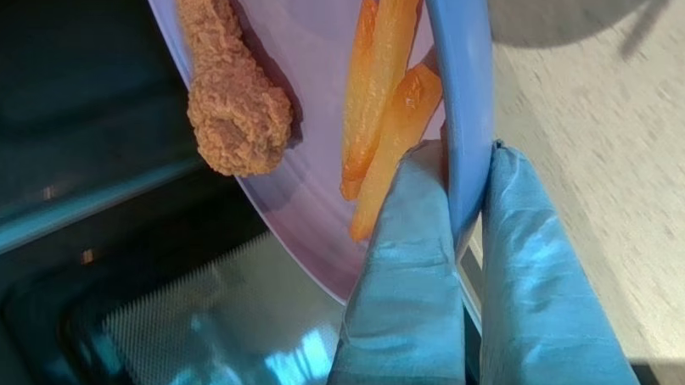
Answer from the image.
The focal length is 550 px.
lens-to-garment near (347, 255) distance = no garment in this image
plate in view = true
